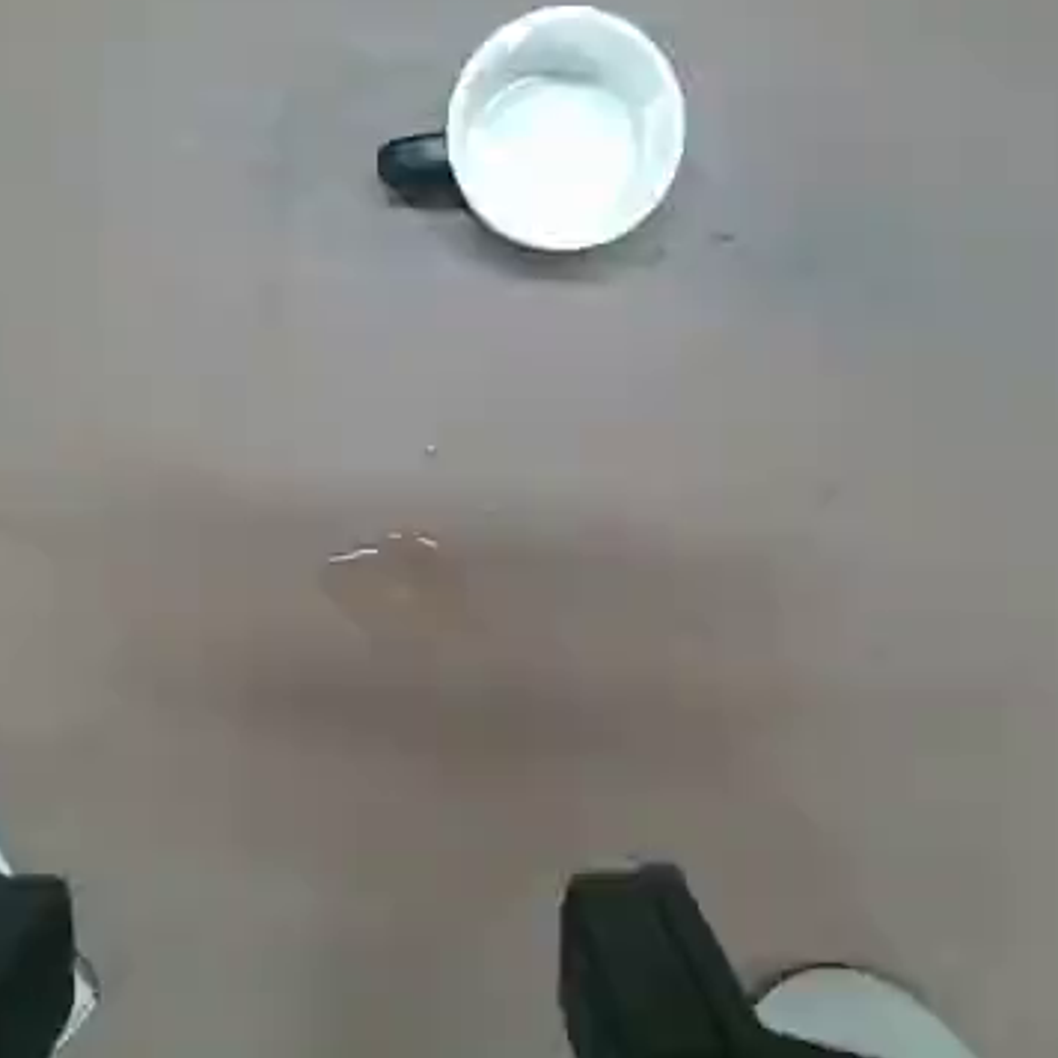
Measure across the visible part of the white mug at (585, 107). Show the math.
Real span ≈ 9.5 cm
Endpoints: (479, 217), (649, 42)
Span in pixels = √((649 - 479)² + (217 - 42)²) = 244 px
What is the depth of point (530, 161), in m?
0.53
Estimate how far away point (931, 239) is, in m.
0.55
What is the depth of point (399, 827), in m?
0.62
